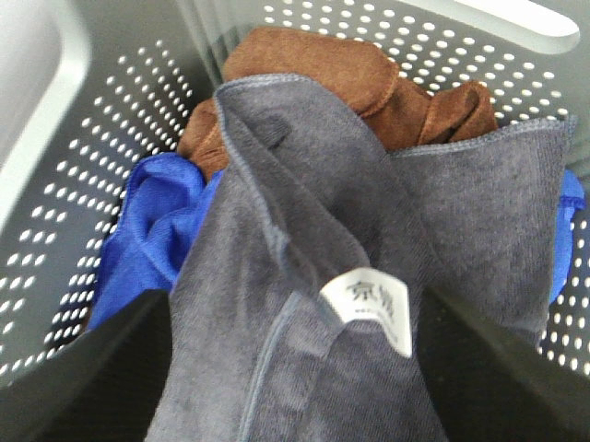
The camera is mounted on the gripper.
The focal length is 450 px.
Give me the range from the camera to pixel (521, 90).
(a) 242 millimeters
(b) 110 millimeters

a

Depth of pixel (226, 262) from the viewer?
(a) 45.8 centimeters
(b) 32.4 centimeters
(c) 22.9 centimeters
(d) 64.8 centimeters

c

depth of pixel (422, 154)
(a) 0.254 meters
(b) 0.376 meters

a

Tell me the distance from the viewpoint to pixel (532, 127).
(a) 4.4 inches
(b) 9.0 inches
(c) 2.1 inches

b

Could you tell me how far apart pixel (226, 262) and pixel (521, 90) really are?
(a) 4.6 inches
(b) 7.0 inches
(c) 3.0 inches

b

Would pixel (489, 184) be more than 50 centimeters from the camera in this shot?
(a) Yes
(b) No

b

